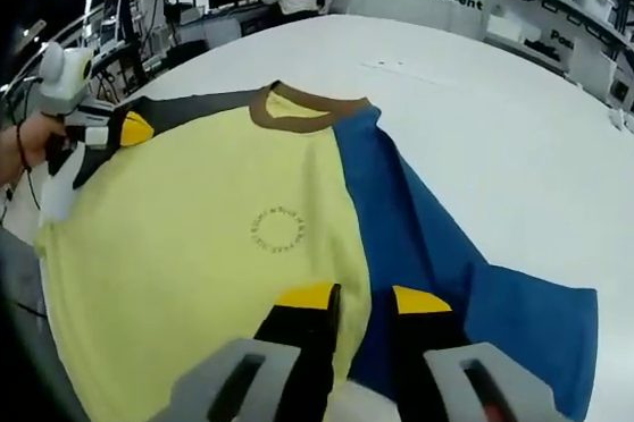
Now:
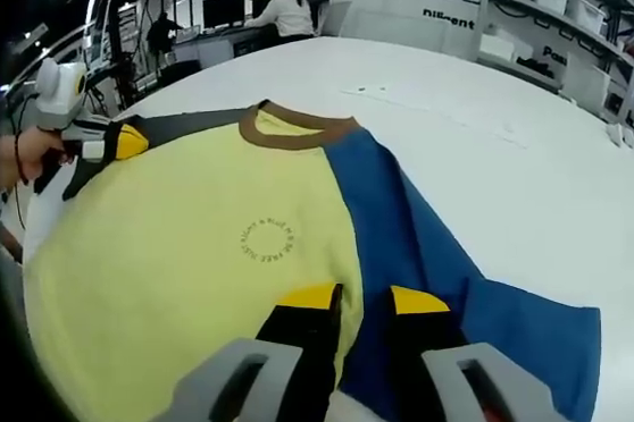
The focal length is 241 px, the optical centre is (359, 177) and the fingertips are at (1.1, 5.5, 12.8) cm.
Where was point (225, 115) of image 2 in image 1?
[235, 97]
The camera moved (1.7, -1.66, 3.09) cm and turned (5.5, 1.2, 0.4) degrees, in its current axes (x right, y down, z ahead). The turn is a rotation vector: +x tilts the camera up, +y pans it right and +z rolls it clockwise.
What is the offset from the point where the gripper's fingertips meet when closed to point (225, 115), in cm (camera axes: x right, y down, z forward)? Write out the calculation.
Match in image 1: (235, 97)
Lens distortion: too large to triangulate
Estimated depth ≈ 26.8 cm
Right of the camera ≈ -17.3 cm
Down from the camera ≈ -8.0 cm
Offset = (right, down, depth) − fingertips = (-17.3, -8.0, 26.8) − (1.1, 5.5, 12.8) = (-18.4, -13.5, 14.0) cm
Between the fingers? no
